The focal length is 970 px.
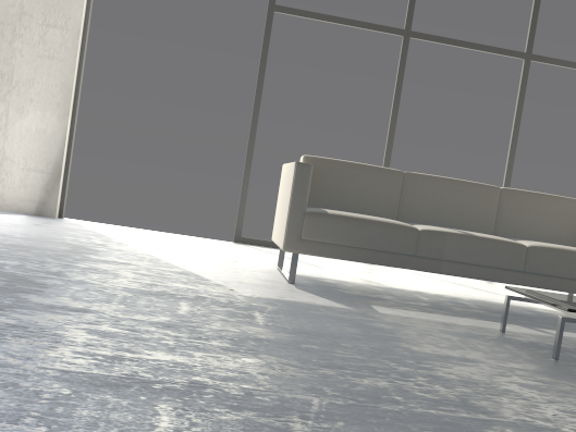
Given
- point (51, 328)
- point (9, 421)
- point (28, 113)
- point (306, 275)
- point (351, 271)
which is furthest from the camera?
point (28, 113)

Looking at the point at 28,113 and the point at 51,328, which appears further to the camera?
the point at 28,113

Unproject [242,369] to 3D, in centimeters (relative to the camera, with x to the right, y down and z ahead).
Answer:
(-11, 37, 236)

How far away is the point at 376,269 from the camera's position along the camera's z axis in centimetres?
667

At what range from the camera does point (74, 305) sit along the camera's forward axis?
119 inches

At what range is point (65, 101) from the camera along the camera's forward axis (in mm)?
6931

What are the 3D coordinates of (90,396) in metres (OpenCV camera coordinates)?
(-0.38, 0.35, 1.88)

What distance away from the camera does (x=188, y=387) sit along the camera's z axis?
2.07 m

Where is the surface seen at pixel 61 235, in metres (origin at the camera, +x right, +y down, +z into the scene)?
(-1.26, 0.12, 5.56)

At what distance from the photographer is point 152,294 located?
11.6ft

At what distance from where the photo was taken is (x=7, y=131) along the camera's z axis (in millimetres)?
6905

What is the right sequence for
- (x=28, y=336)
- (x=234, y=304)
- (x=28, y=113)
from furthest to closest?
(x=28, y=113), (x=234, y=304), (x=28, y=336)

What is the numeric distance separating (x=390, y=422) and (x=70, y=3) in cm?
553

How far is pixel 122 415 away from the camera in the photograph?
177 centimetres

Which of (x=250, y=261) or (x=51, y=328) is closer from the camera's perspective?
(x=51, y=328)

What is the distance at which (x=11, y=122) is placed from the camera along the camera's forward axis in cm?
690

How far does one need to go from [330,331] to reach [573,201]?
2.68 meters

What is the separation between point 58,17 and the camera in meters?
6.90

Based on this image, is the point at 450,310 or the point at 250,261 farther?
the point at 250,261

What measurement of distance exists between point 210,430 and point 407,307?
9.03 feet

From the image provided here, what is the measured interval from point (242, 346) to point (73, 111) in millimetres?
4699

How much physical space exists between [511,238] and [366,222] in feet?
3.18

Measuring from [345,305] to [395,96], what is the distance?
3459 millimetres
